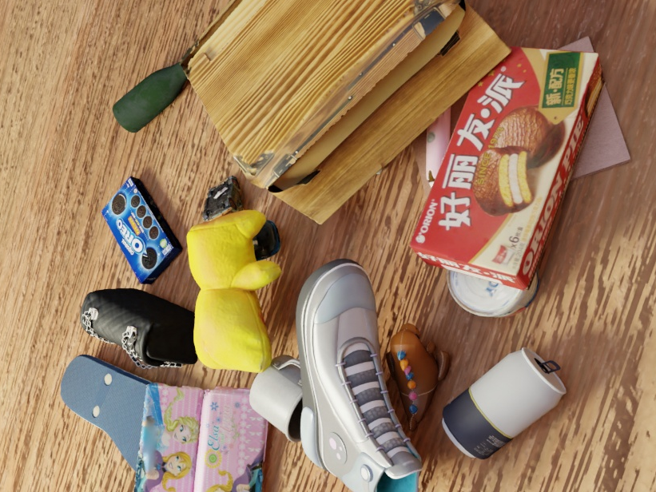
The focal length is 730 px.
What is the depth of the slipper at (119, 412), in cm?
104.2
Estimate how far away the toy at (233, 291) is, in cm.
88.4
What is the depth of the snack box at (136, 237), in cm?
110.0
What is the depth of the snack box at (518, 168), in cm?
74.0
